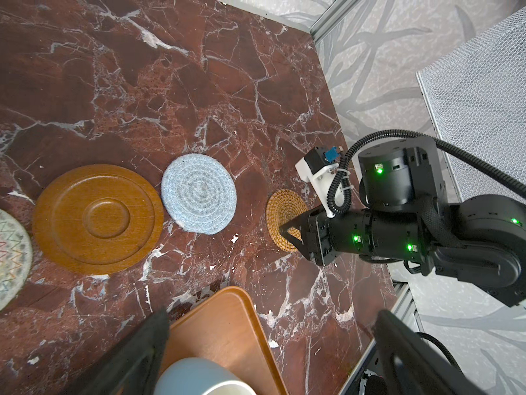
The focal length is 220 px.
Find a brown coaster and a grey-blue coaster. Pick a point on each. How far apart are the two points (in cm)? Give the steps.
Brown coaster: pixel (97, 216), depth ≈ 23.3 cm
Grey-blue coaster: pixel (198, 184), depth ≈ 30.7 cm
Difference in the image plane ≈ 8.9 cm
Depth difference = 30.7 - 23.3 = 7.4 cm
Distance = √(difference in the image plane² + depth difference²) = √(8.9² + 7.4²) = 11.6 cm
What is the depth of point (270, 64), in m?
0.466
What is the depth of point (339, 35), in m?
0.619
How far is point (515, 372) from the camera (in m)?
0.508
